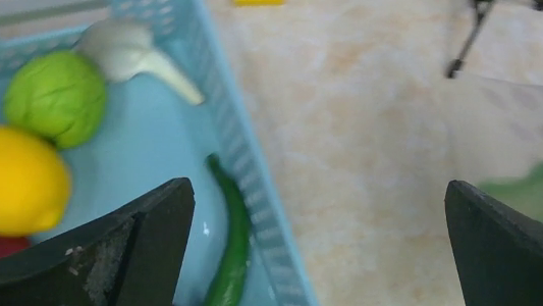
Figure out the distance from the fingertips to the lemon at pixel 7,177. In inches, please. 9.4 inches
Figure out the distance from the fingertips to the cucumber. In inches, please. 8.8 inches
